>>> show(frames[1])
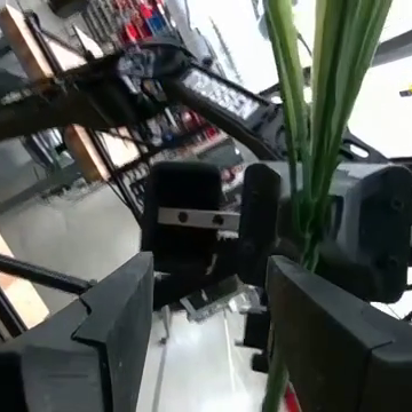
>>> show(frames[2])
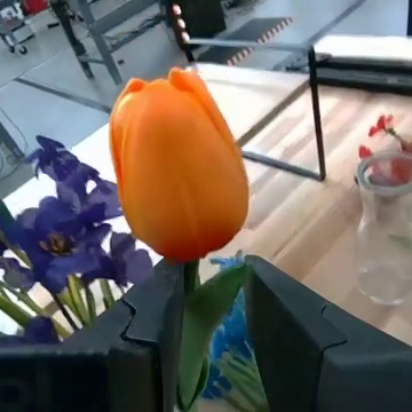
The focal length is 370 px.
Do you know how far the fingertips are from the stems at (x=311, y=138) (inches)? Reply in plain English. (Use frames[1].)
Looks like 1.9 inches.
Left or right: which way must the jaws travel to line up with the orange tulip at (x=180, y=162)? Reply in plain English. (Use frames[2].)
Going by the photo, left.
